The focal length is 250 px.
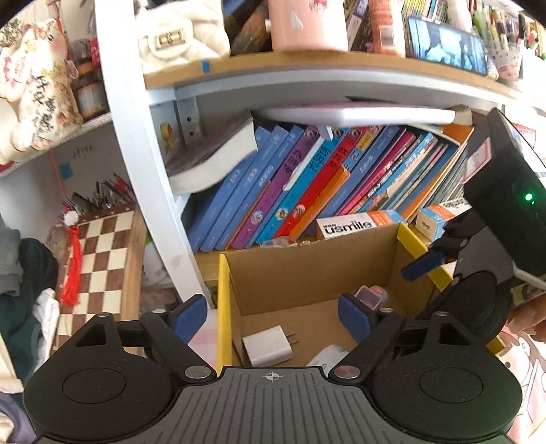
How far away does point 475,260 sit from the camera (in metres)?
0.12

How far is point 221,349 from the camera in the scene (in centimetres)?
18.6

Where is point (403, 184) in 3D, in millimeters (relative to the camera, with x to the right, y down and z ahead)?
(224, -89, 393)

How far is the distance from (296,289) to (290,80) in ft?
0.99

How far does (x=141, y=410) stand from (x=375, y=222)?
1.277 feet

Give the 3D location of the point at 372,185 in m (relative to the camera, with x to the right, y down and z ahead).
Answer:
(0.158, -0.082, 0.383)

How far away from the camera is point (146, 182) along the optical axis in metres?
0.26

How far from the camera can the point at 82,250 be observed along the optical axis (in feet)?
1.01

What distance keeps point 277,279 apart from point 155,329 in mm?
246

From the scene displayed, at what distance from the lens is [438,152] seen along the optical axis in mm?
373

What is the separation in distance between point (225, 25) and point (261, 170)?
216mm

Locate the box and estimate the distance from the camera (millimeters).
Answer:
(306, 269), 316 millimeters

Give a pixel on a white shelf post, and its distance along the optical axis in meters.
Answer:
(143, 170), 0.248 meters

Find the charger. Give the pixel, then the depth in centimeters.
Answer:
(267, 345), 28.1 centimeters

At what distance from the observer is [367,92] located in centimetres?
45.3

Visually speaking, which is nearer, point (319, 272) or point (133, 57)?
point (133, 57)

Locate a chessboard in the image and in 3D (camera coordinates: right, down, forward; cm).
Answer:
(99, 259), at (-24.7, 3.4, 29.9)

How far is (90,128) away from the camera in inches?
10.55

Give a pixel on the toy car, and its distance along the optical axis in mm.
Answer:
(371, 294), 302 mm

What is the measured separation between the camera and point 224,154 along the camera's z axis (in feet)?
0.97

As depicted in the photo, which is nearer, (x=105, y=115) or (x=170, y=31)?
(x=170, y=31)

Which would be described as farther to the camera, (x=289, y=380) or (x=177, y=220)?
(x=177, y=220)
